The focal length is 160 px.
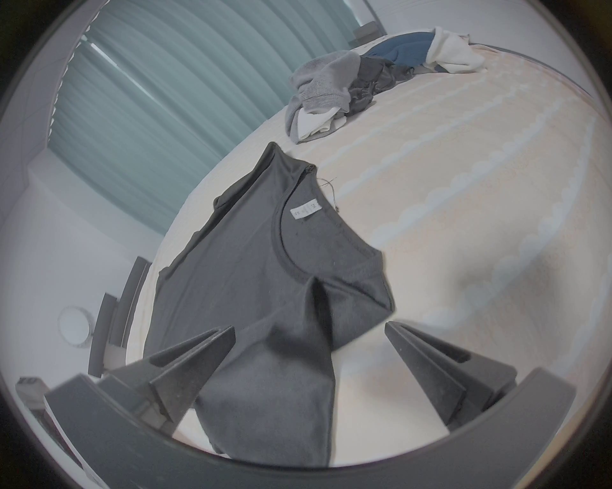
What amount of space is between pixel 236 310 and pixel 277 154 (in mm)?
277

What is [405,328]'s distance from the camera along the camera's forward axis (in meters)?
0.076

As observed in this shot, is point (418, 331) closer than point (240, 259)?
Yes

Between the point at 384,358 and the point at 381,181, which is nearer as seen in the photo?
the point at 384,358

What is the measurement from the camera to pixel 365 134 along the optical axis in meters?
0.211

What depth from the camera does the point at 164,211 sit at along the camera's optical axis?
1.724 m

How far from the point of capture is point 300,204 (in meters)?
0.198

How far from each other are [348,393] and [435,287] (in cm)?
8.8

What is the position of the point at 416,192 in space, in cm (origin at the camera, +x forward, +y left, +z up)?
(12.4, -9.8, 4.6)

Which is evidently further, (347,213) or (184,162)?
(184,162)

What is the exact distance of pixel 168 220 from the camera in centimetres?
186.4

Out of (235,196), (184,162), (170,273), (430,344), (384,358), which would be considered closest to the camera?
(430,344)

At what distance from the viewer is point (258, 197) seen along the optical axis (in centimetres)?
26.9

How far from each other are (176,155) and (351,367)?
200.4 centimetres

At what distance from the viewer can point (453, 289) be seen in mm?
79

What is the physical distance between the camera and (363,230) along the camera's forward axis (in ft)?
0.456

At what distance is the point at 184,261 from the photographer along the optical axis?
37.5 cm

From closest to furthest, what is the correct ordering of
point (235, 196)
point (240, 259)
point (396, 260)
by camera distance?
point (396, 260) → point (240, 259) → point (235, 196)

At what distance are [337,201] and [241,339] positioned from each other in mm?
173

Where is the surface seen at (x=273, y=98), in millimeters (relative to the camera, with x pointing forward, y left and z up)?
(1056, 254, 1195)

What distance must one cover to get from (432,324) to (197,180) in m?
2.043

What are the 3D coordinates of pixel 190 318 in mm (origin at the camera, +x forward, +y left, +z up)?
(221, 185, -118)

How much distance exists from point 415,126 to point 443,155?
3.06 inches
